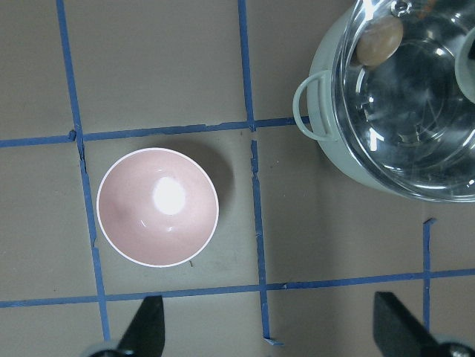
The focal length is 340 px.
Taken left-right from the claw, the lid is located 192 mm to the right.
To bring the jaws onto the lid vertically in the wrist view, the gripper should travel 106 mm up.
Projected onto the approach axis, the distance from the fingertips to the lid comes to 280 mm.
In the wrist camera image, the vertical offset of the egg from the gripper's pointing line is 187 mm up.
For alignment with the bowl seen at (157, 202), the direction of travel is left.
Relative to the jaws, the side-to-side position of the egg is 143 mm to the right.
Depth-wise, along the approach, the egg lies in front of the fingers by 249 mm.
